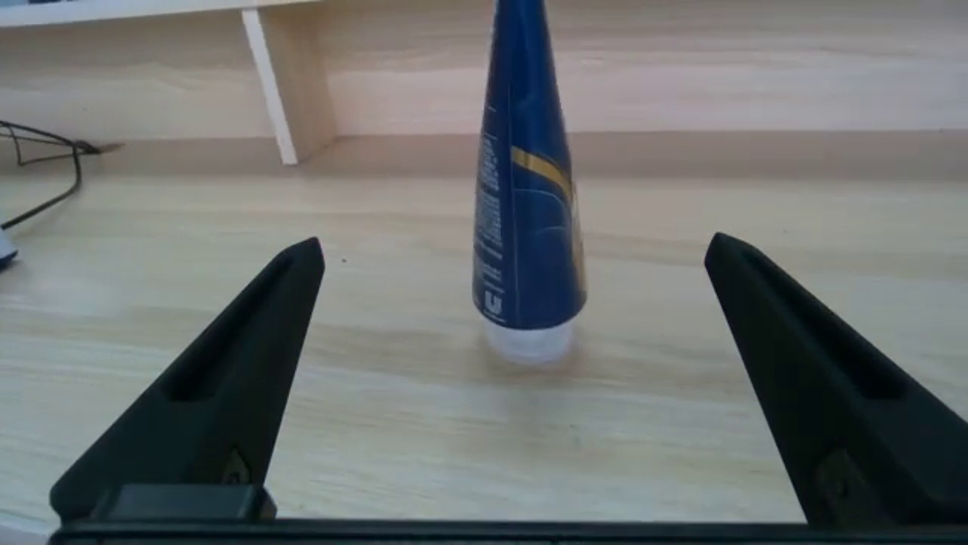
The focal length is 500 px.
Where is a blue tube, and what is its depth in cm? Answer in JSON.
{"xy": [530, 256], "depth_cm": 20.2}
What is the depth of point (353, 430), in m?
0.226
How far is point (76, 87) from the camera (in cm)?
66.9
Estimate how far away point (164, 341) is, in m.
0.290
